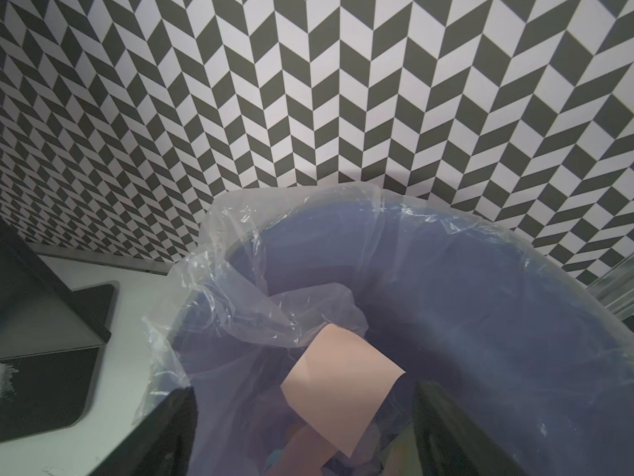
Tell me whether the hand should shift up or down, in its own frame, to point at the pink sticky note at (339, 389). Down
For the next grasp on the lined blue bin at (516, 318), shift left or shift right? right
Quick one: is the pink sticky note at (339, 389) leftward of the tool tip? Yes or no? No
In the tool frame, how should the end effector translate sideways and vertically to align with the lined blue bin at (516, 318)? Right 15.4 cm and down 4.4 cm
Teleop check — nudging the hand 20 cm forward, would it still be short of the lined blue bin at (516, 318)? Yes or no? No
